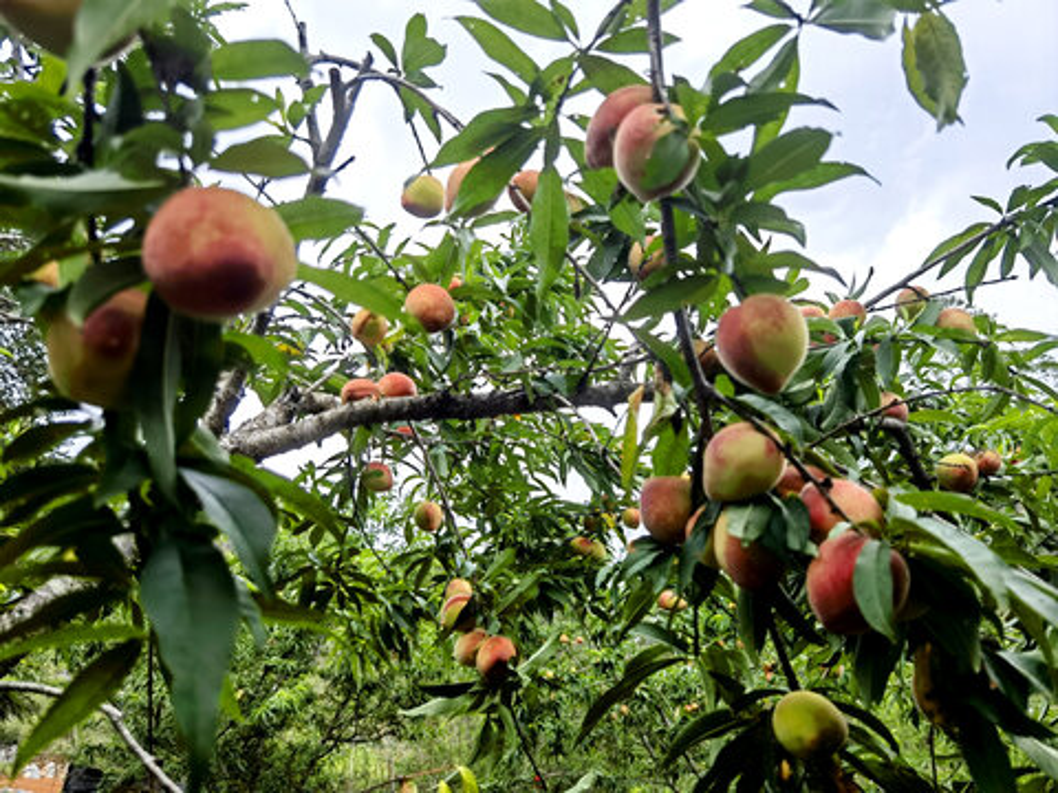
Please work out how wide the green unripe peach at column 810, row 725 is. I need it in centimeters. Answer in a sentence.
For the green unripe peach at column 810, row 725, the width is 4.9cm.
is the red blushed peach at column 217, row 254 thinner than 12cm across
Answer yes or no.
Yes.
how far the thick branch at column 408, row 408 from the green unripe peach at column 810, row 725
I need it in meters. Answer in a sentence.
The green unripe peach at column 810, row 725 lies at a distance from the thick branch at column 408, row 408 of about 0.608m.
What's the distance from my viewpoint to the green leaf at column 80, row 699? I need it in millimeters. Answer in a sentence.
The z-distance from the camera to the green leaf at column 80, row 699 is 423mm.
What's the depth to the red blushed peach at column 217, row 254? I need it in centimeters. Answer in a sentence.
The range from the camera to the red blushed peach at column 217, row 254 is 36.6cm.
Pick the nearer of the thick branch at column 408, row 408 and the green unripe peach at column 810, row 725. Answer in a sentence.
Of the green unripe peach at column 810, row 725 and the thick branch at column 408, row 408, the one nearer the lens is the green unripe peach.
